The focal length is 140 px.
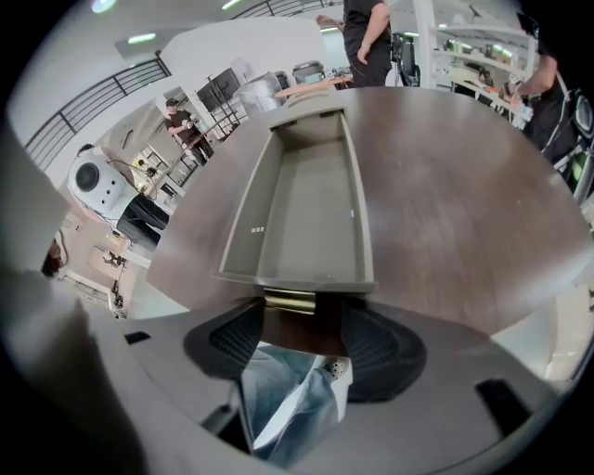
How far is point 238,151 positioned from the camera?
0.354 meters

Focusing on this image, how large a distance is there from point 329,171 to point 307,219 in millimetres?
74

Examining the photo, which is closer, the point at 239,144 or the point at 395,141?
the point at 395,141

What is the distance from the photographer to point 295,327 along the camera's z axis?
0.115 m

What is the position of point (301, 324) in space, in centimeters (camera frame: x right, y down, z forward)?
(0.2, 8.3, 11.4)

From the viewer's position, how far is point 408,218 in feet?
0.400

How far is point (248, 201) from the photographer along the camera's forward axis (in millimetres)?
123

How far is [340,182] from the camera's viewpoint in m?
0.152

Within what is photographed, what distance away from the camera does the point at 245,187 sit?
238 millimetres

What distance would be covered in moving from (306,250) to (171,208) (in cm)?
288.2

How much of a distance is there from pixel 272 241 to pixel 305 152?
0.127 m

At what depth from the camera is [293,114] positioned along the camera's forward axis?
17.4 cm

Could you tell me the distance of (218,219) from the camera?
221 mm

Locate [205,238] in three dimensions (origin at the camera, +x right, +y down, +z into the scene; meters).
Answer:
(-0.156, 0.009, 0.209)

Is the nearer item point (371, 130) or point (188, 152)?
point (371, 130)

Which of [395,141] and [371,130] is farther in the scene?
[371,130]

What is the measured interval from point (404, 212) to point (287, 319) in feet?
0.526

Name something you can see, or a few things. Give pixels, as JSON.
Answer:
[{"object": "brass handle", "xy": [290, 299]}]
